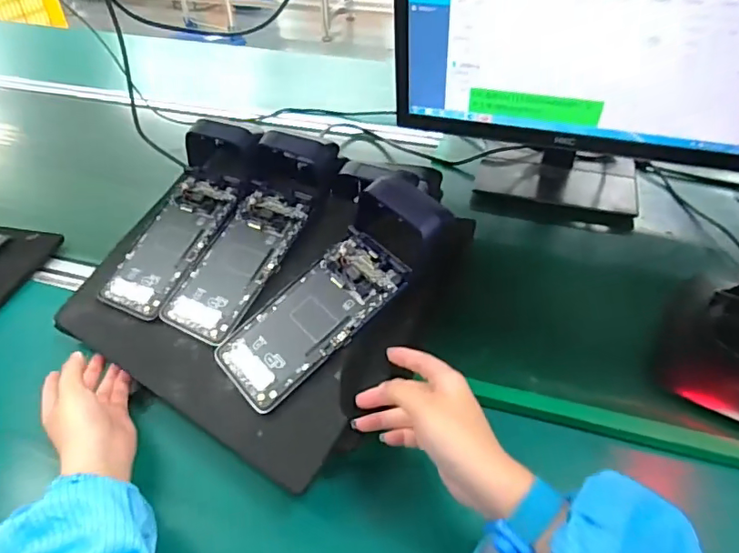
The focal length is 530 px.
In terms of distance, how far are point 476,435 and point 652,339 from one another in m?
0.309

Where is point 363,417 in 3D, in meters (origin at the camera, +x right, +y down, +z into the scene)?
(-0.005, 0.110, 0.412)

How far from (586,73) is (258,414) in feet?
1.712

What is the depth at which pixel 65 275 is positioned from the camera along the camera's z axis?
66.3 cm

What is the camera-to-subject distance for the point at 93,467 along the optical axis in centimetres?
40.7

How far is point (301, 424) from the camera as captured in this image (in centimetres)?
41.1

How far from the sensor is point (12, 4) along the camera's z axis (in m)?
2.008

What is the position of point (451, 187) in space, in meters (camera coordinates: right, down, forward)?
(0.113, -0.122, 0.727)

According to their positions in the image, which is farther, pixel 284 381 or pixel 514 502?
pixel 284 381

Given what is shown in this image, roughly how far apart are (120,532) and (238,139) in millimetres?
366

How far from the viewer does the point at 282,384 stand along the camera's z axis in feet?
1.387

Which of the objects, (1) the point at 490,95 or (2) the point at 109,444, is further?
(1) the point at 490,95

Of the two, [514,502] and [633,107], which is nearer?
[514,502]

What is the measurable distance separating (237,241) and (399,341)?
18.9 cm

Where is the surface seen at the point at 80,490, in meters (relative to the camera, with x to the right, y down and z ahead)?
(-0.194, 0.144, 0.355)

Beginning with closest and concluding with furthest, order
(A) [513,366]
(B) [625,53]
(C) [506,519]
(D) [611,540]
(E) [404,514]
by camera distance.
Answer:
(D) [611,540], (C) [506,519], (E) [404,514], (A) [513,366], (B) [625,53]

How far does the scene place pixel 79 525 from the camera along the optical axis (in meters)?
0.343

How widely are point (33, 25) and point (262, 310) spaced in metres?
2.298

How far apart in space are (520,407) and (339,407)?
6.58 inches

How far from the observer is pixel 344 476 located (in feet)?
1.421

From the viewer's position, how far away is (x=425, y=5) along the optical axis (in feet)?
1.977

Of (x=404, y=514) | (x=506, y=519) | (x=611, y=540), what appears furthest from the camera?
(x=404, y=514)

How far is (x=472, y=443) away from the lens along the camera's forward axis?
0.346 meters
